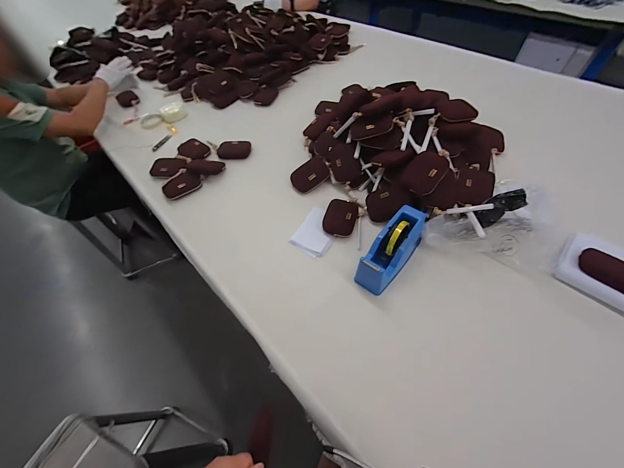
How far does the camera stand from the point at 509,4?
1.831 meters

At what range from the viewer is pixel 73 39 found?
1477 millimetres

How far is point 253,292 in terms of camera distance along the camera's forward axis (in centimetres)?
66.9

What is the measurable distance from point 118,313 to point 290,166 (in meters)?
1.783

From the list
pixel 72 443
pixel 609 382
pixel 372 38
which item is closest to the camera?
pixel 609 382

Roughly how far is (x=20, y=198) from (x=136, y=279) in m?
0.705

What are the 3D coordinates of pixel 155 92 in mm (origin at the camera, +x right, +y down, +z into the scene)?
(-748, -678, 1282)

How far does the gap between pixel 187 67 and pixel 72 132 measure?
601 mm

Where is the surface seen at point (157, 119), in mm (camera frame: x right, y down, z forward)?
(-671, -500, 1166)

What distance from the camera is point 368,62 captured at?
1.267 metres

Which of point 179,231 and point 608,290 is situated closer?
point 608,290

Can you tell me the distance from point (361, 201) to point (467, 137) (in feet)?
1.128

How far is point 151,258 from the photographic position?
1761mm

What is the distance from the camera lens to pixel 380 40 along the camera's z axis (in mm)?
1370

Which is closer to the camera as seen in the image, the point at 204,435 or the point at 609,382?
the point at 609,382

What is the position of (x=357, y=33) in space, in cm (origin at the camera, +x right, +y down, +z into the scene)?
(24.8, -108.1, 145.0)

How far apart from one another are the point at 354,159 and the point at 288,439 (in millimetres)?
1111

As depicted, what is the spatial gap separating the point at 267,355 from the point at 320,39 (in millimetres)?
1388

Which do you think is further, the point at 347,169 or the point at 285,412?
the point at 285,412

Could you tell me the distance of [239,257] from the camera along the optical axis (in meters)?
0.718

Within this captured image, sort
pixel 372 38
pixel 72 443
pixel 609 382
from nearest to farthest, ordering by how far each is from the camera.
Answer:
pixel 609 382
pixel 72 443
pixel 372 38

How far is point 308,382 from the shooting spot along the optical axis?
55.0cm

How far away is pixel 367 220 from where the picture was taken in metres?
0.732
